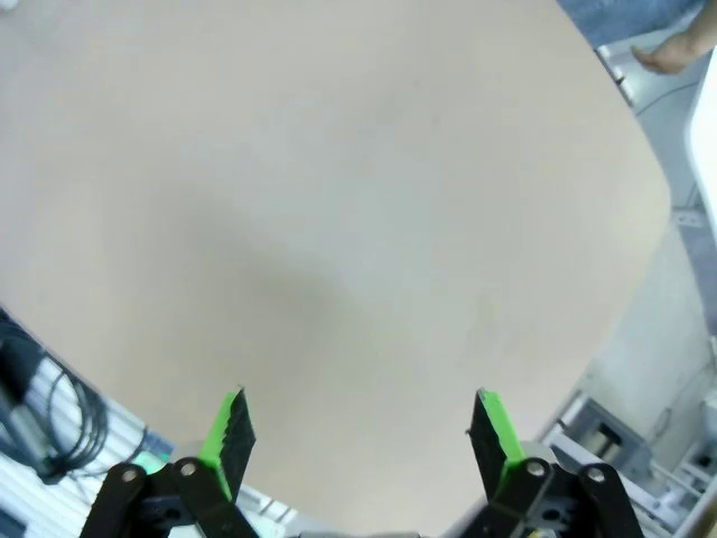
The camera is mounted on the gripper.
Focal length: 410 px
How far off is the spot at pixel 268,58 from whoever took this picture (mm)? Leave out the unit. 275
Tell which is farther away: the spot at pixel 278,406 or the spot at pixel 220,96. spot at pixel 278,406
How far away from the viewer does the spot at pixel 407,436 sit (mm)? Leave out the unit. 377
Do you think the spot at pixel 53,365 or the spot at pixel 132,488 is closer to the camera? spot at pixel 132,488
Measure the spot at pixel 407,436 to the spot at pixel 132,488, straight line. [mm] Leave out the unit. 331
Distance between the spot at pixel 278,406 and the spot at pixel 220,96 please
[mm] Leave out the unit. 254
